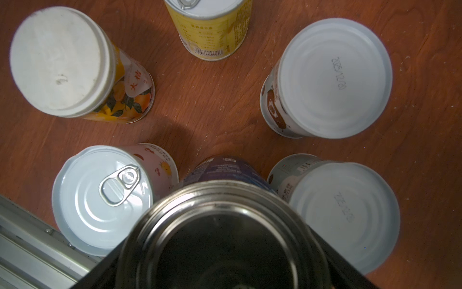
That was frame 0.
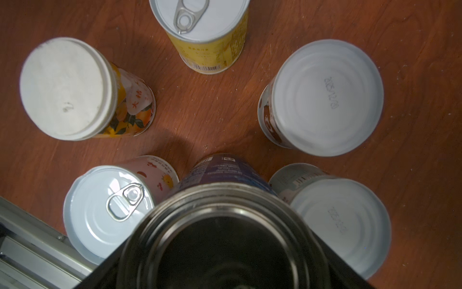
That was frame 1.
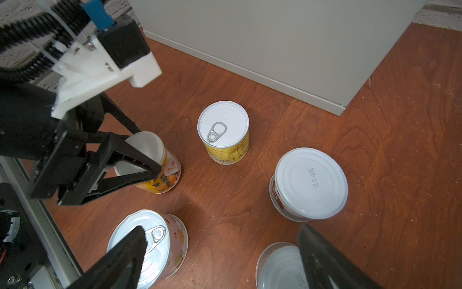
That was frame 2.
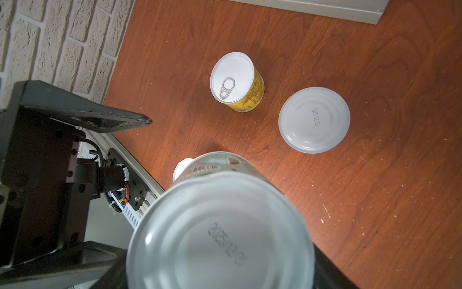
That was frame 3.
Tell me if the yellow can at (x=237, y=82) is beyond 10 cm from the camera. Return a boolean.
true
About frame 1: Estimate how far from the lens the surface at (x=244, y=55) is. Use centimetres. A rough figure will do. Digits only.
18
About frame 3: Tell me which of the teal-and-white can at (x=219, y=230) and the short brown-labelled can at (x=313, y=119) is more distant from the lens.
short brown-labelled can
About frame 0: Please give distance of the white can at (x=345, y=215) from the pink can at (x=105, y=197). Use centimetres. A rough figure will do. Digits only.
17
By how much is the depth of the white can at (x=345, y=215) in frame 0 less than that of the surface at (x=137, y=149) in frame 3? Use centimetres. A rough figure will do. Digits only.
34
